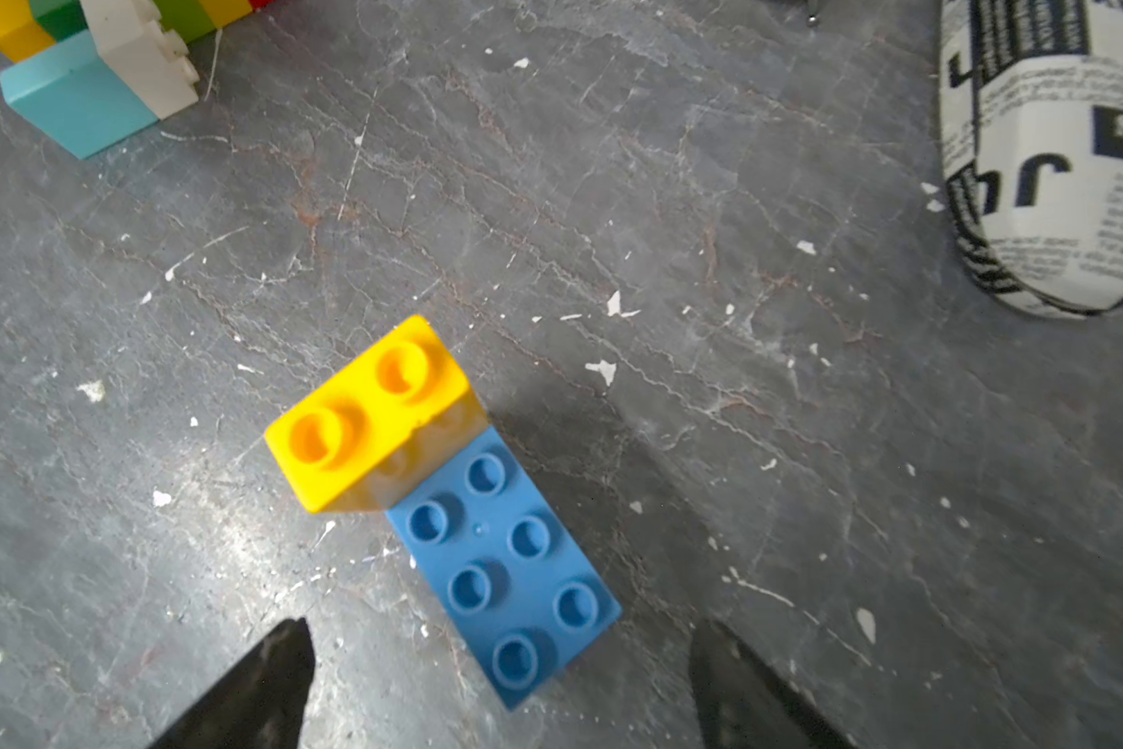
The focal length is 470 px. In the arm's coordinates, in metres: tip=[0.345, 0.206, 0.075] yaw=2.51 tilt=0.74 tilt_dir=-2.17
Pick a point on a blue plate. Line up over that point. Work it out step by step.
Blue plate: at (507, 570)
Where the gripper would land: (509, 637)
Gap right in the picture ≈ 0.000 m
Gap up in the picture ≈ 0.012 m
Picture right, in the arm's axes = (cos(yaw), sin(yaw)) = (cos(2.51), sin(2.51)) = (-0.807, 0.590)
Picture up, in the arm's axes = (-sin(yaw), cos(yaw)) = (-0.590, -0.807)
Move = gap right × picture right + gap up × picture up = 0.000 × (-0.807, 0.590) + 0.012 × (-0.590, -0.807) = (-0.007, -0.010) m
Goal = tip + move = (0.345, 0.206) + (-0.007, -0.010) = (0.338, 0.196) m
Length of the move = √((-0.007)² + (-0.010)²) = 0.012 m
Already lined up (within 0.02 m)? 0.012 < 0.02, so yes
